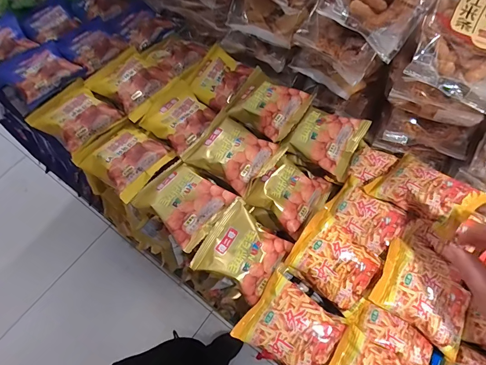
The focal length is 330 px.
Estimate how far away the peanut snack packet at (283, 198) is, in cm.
39.8
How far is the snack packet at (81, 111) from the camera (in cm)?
40.3
